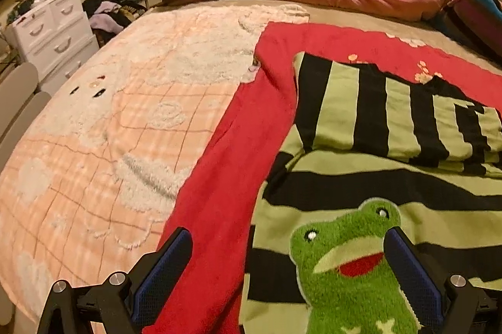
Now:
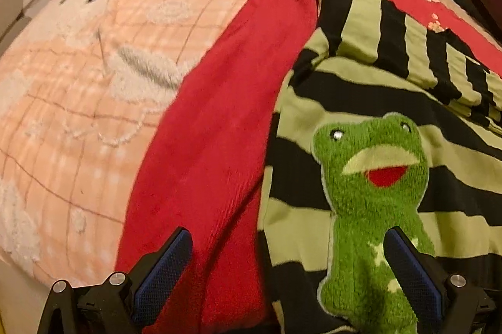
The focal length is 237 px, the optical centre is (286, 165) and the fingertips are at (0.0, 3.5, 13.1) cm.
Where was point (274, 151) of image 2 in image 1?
[250, 260]
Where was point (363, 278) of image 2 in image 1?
out of view
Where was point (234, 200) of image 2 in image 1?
[221, 300]
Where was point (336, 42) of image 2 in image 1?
[310, 137]
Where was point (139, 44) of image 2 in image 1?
[141, 151]
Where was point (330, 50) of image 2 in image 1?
[304, 148]
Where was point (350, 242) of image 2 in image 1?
[321, 330]
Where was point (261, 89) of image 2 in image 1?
[243, 198]
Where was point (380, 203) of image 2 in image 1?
[355, 291]
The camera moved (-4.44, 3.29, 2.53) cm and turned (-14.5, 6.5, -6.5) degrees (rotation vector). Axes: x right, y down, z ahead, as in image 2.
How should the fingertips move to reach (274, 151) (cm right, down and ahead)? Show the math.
Same point in image 1: (250, 260)
Lens distortion: small
With the camera's turn undone = (250, 260) rotated by (14.5, -6.5, 6.5) degrees = (218, 191)
Shift in x = 218 - 274 = -56 px
Pixels from centre = 218 - 286 = -68 px
Depth = (focal length * move right - pixels from centre * move ahead) / shift = (237 * (-4.44) - (-68) * 2.53) / (-56) = (-1052.28 - (-172.04)) / (-56) = -880.24 / (-56) = 15.7 cm
Right of the camera = (x - centre x) * depth / focal length = (274 - 286) * 15.7 / 237 = -0.8 cm
Down from the camera = (y - centre y) * depth / focal length = (151 - 165) * 15.7 / 237 = -0.9 cm
Offset = (right, down, depth) - fingertips = (-0.8, -0.9, 15.7) - (0.0, 3.5, 13.1) = (-0.8, -4.4, 2.6) cm
Between the fingers? no
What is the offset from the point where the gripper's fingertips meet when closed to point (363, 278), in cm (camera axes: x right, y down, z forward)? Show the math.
Same point in image 1: out of view, so can't triangulate
Depth by eye ~ 12.4 cm
Right of the camera ~ 4.5 cm
Down from the camera ~ 6.7 cm
Offset = (right, down, depth) - fingertips = (4.5, 6.7, 12.4) - (0.0, 3.5, 13.1) = (4.5, 3.2, -0.7) cm
Between the fingers? no
